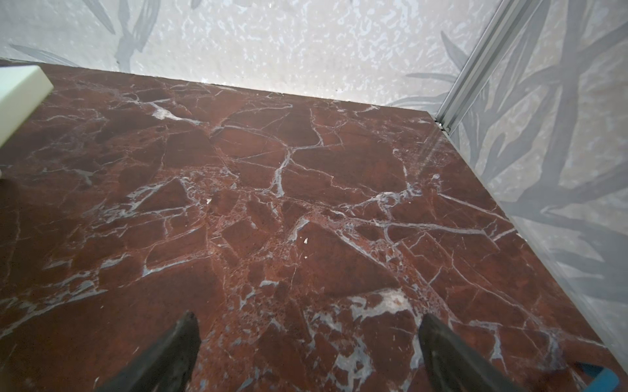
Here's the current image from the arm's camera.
Input: Compute the depth of the spot at (500, 321) in camera coordinates.
Output: Roughly 18.3 cm
Input: Work out how far the spot at (472, 163) is from the camera's viewpoint.
Output: Roughly 38.8 cm
Input: How far apart are the spot at (500, 321) and the spot at (297, 157) in real space, point to point?
Output: Roughly 24.7 cm
Input: Which of these is closer to the viewer: the spot at (188, 189) or the spot at (297, 157)?
Output: The spot at (188, 189)
Input: Okay, how far behind the spot at (95, 298) does the spot at (448, 266) sit?
Output: Roughly 5.9 cm
Input: How far away from the viewer does the spot at (366, 342) sit?
Output: Roughly 15.9 cm
Input: Give the 3D distance separating the spot at (448, 266) and the spot at (472, 163).
Output: Roughly 26.4 cm
